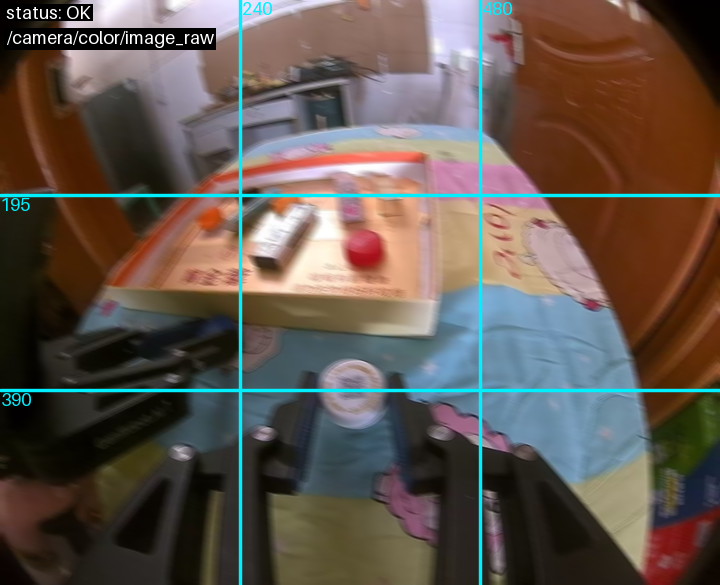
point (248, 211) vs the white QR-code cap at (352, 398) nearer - the white QR-code cap at (352, 398)
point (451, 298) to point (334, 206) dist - 156 mm
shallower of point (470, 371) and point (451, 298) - point (470, 371)
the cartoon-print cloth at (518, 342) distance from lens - 146 mm
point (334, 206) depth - 264 mm
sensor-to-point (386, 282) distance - 190 mm
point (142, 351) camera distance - 136 mm
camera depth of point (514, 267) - 188 mm
